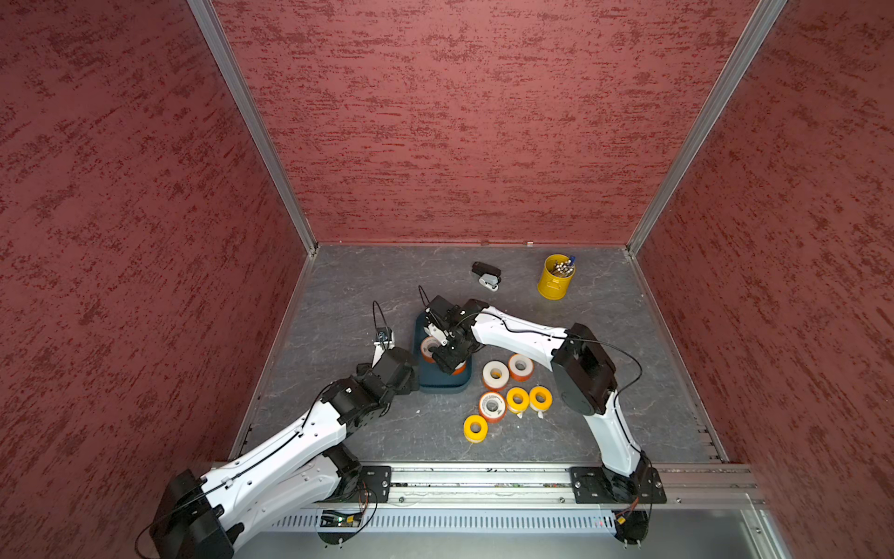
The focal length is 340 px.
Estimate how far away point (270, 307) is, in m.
1.024
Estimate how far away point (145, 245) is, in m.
0.604
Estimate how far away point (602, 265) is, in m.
1.183
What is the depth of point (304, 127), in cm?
92.7
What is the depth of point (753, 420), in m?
0.770
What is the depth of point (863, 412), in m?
0.561
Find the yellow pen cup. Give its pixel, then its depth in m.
(558, 270), 0.944 m
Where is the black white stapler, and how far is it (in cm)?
(489, 278), 109.8 cm
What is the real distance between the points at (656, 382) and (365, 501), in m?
0.792
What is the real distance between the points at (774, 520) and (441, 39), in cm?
127.5
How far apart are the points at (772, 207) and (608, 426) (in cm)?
60.0
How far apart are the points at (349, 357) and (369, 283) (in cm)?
26.5
